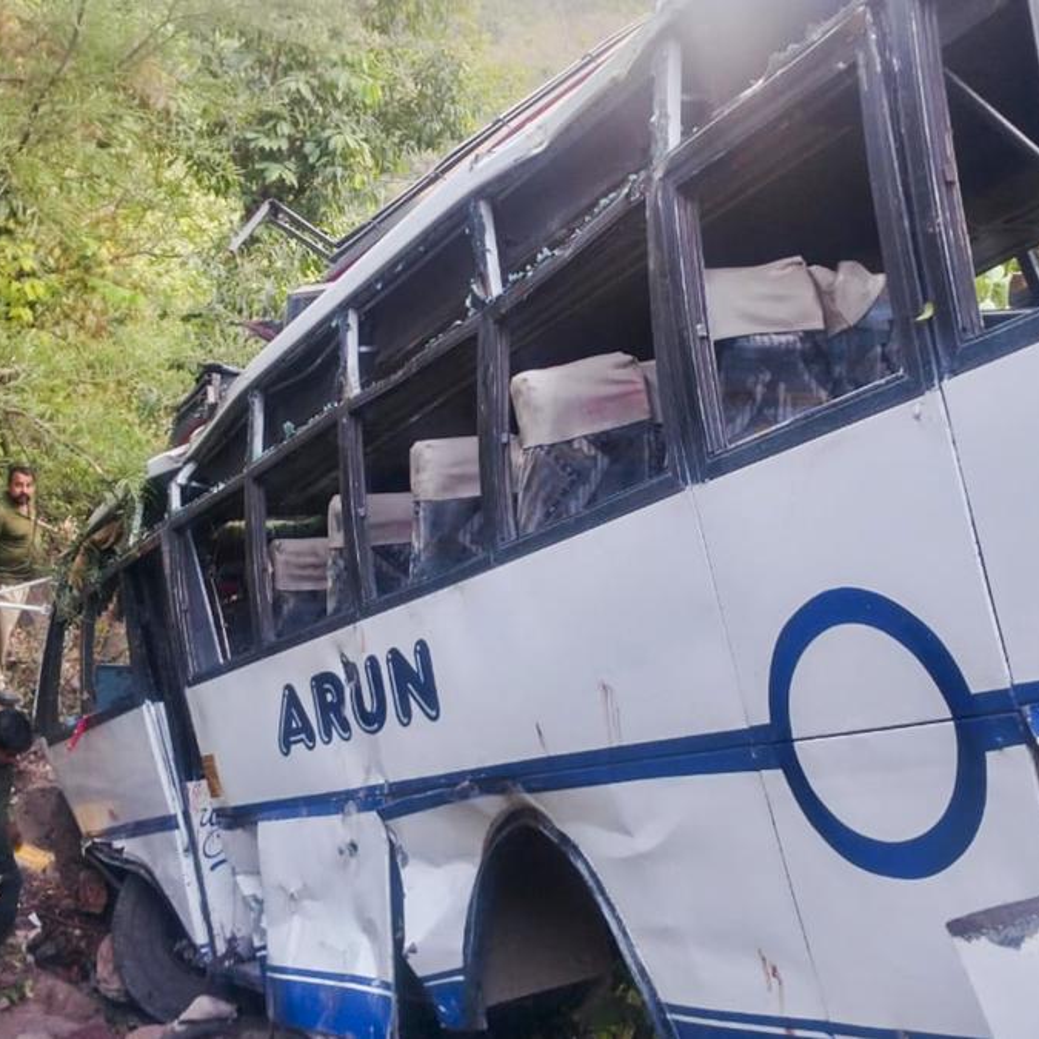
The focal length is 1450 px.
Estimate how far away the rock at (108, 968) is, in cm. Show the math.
Opposite edges: (105, 935), (123, 1003)
Physical size: about 29.9 cm
Size in the image = sqrt((123 - 105)^2 + (1003 - 935)^2) = 70 px
Distance = focal length * physical size / size in the image = 1450 * 29.9 / 70 = 619.4 cm
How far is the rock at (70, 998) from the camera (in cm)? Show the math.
Opposite edges: (30, 985), (102, 1018)
Physical size: about 34.8 cm
Size in the image = sqrt((102 - 30)^2 + (1018 - 985)^2) = 79 px
Distance = focal length * physical size / size in the image = 1450 * 34.8 / 79 = 638.7 cm
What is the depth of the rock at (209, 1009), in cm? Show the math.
Opposite edges: (173, 1020), (238, 1011)
Physical size: about 25.5 cm
Size in the image = sqrt((238 - 173)^2 + (1020 - 1011)^2) = 66 px
Distance = focal length * physical size / size in the image = 1450 * 25.5 / 66 = 560.2 cm
